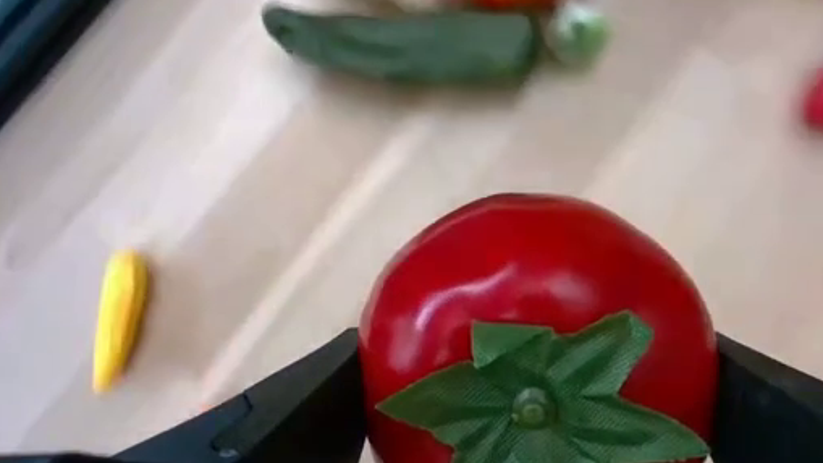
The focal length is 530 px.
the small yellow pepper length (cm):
6.8
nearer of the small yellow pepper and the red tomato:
red tomato
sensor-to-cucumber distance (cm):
22.8
